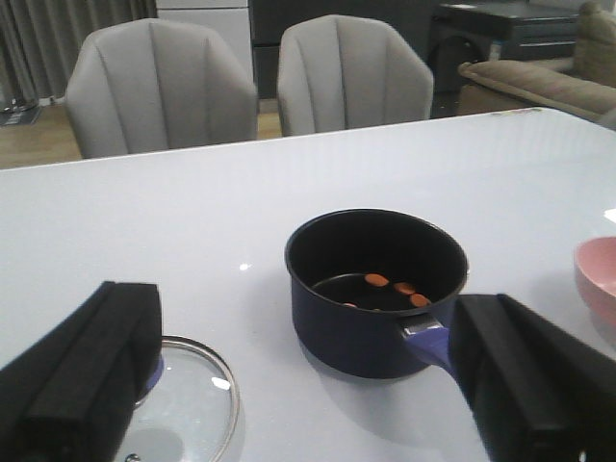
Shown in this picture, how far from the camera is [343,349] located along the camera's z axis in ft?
1.337

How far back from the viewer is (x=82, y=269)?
22.28 inches

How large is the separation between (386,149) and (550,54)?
57.33 inches

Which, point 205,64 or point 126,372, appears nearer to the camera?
point 126,372

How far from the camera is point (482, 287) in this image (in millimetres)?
528

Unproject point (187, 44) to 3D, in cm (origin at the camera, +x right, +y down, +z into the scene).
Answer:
(-32.8, -44.6, 128.2)

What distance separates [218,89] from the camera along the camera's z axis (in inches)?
50.51

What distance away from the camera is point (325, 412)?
15.44 inches

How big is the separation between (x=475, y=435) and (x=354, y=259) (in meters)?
0.214

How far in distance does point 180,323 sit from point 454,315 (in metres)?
0.424

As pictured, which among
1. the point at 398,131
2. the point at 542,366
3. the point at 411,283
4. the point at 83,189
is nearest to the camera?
the point at 542,366

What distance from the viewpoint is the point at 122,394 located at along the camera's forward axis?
80 mm

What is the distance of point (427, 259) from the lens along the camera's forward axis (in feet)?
1.590

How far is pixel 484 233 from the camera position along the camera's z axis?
634 millimetres

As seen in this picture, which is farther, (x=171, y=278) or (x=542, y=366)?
(x=171, y=278)

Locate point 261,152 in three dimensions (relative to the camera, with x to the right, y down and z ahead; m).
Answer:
(-0.089, -0.107, 0.883)

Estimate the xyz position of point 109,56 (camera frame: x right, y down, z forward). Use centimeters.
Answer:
(-51.1, -39.3, 122.0)

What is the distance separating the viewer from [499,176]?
0.792 metres

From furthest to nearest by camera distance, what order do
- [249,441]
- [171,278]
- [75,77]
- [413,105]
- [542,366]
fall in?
[413,105]
[75,77]
[171,278]
[249,441]
[542,366]

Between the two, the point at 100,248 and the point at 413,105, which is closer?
the point at 100,248

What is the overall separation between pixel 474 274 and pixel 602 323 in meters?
0.131

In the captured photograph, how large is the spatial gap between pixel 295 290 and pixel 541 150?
0.667 meters

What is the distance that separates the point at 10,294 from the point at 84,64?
82.7 centimetres
